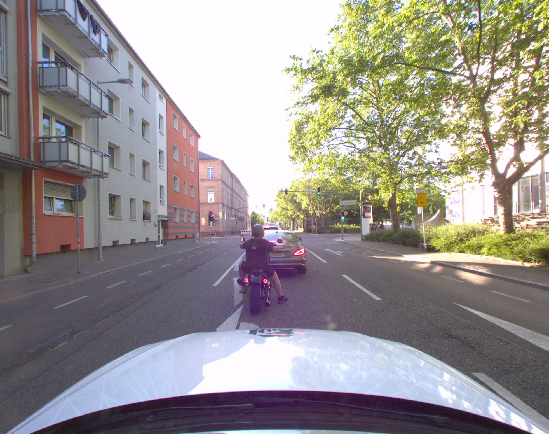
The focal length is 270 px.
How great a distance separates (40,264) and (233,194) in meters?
51.6

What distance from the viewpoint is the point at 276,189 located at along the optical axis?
75752 mm

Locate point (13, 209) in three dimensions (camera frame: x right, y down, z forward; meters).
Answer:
(-8.81, -0.25, 8.93)

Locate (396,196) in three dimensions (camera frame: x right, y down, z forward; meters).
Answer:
(10.71, -1.78, 24.39)

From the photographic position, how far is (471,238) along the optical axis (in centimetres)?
1270

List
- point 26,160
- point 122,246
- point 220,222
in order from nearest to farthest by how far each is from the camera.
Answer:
1. point 26,160
2. point 122,246
3. point 220,222

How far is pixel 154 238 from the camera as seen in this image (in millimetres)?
19343

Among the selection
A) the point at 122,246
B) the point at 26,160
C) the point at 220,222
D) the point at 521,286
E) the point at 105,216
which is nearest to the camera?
the point at 521,286

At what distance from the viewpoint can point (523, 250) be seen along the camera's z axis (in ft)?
32.0

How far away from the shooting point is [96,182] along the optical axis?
43.0ft

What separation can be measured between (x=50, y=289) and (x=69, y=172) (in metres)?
5.65

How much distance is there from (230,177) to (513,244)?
53.8 metres

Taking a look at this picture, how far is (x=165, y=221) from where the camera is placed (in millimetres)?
22117

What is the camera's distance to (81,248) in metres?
11.8

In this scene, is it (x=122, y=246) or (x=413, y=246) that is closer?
(x=122, y=246)

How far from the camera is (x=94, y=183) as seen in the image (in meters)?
12.9

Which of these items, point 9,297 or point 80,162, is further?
point 80,162

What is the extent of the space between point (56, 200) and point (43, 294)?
20.2ft

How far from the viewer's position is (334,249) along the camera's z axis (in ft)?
58.8

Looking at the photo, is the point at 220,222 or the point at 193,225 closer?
the point at 193,225

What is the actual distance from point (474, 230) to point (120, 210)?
18651 mm

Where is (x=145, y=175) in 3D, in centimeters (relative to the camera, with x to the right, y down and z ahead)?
(-914, -286, 1908)

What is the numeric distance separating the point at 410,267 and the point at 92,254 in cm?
1415
